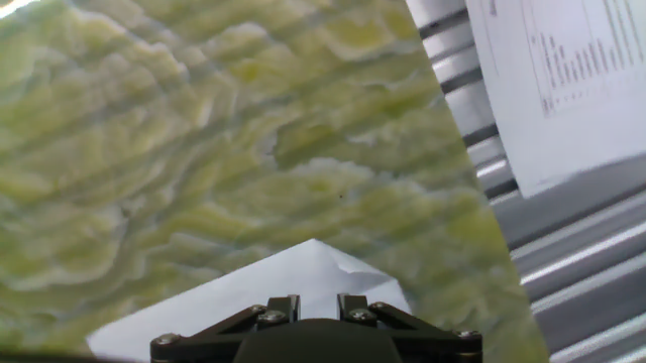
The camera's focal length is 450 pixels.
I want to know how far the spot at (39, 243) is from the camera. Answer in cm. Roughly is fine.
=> ~31 cm
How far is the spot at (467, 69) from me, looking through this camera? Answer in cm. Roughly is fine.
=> ~31 cm
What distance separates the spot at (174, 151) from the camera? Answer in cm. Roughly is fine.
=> ~31 cm
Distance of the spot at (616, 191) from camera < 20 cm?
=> no
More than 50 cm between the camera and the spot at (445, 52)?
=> no
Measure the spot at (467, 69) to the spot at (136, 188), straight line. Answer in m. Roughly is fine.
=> ~0.24 m
